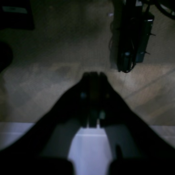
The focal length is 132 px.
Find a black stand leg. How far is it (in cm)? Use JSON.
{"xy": [132, 36], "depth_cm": 55.7}
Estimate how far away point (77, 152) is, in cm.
98.2
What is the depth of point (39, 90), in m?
0.871
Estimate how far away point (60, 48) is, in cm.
66.3
